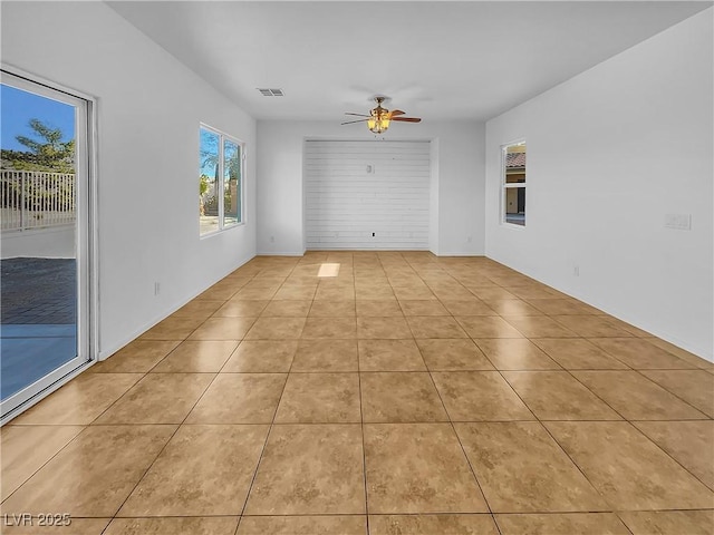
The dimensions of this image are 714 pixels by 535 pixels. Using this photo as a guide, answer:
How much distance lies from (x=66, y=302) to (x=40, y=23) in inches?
71.4

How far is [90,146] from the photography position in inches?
129

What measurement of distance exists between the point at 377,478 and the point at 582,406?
1.42m

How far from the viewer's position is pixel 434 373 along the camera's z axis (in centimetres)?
318

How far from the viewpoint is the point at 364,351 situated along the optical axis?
363 cm

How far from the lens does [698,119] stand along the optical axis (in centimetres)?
354

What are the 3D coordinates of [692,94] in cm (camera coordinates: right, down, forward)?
(263, -136, 360)

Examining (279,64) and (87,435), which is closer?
(87,435)

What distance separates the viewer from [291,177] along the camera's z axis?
888 cm

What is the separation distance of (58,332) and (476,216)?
7.41 meters

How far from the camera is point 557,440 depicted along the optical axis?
90.9 inches

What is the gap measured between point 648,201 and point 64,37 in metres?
4.73

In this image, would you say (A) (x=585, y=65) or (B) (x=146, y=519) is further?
(A) (x=585, y=65)

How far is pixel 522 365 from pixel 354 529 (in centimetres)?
207

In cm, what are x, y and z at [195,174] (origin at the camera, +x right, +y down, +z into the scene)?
(-192, -111, 548)

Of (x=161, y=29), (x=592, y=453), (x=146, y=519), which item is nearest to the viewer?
(x=146, y=519)

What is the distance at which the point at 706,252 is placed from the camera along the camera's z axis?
349 centimetres

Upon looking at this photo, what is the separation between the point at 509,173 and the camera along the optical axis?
321 inches

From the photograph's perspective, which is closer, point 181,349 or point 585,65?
point 181,349

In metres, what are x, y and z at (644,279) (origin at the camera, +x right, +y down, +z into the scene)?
(2.63, 0.11, 4.21)

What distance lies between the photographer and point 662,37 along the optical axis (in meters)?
3.91

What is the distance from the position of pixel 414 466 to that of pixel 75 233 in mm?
2745

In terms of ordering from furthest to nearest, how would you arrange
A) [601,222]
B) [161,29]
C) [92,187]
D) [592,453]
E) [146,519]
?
[601,222] > [161,29] > [92,187] > [592,453] > [146,519]
